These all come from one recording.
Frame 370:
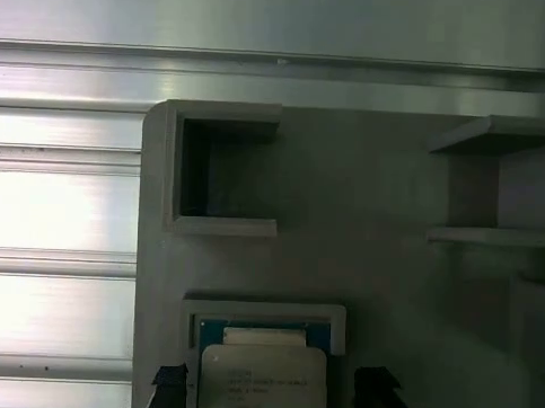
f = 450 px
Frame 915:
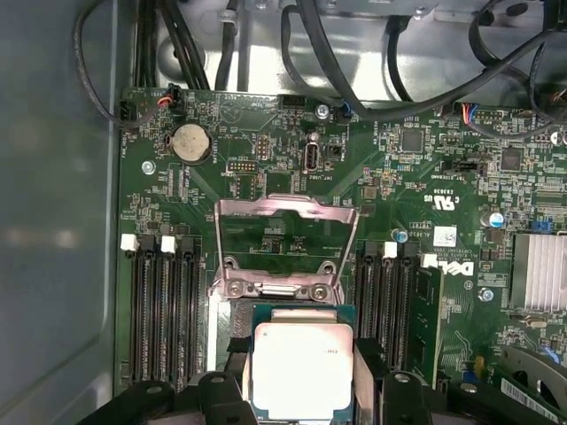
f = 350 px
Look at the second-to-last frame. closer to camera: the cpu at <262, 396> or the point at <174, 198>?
The point at <174, 198>
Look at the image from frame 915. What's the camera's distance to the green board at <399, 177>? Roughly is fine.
Roughly 20 centimeters
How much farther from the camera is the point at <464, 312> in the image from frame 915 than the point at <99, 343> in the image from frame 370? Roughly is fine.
4 centimeters
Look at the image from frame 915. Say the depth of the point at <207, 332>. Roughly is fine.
Roughly 20 centimeters
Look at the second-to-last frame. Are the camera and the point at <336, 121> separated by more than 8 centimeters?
Yes
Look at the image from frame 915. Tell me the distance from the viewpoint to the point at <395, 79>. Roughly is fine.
Roughly 20 centimeters
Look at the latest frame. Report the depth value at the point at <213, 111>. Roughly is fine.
Roughly 20 centimeters
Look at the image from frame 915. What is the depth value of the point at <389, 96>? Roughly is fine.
Roughly 21 centimeters
